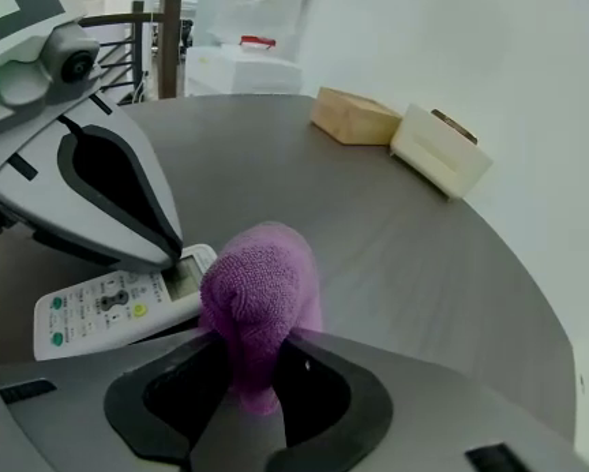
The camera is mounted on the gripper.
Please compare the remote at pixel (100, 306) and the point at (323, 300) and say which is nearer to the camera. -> The remote at pixel (100, 306)
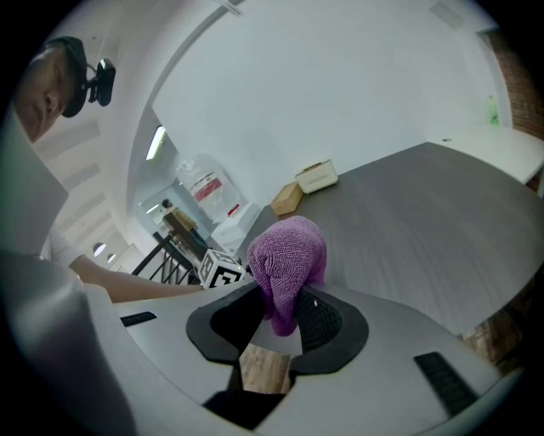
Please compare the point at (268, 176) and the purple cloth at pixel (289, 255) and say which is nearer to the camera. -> The purple cloth at pixel (289, 255)
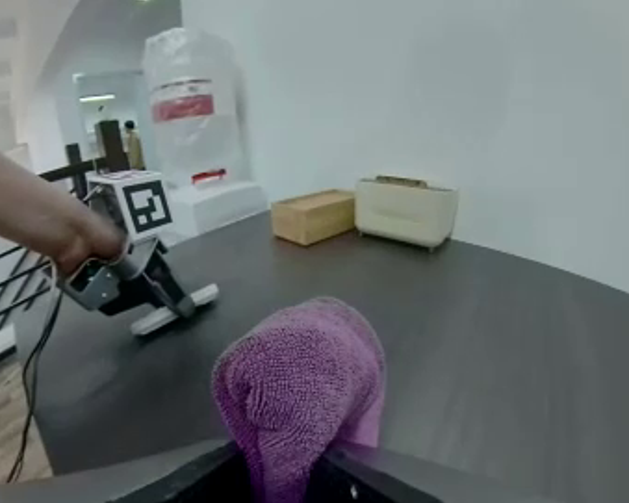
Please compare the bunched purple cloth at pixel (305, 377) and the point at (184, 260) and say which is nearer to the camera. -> The bunched purple cloth at pixel (305, 377)
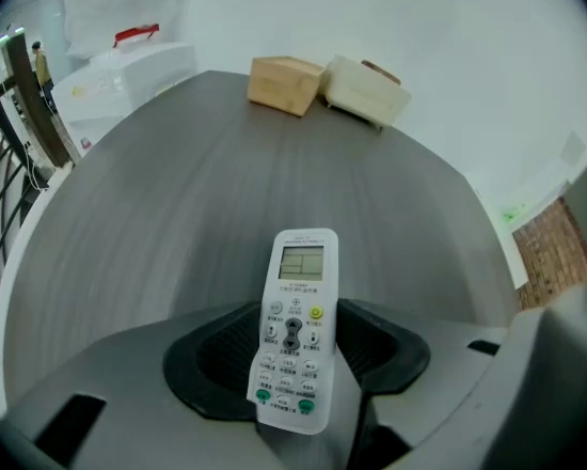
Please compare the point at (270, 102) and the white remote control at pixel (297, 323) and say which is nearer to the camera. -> The white remote control at pixel (297, 323)
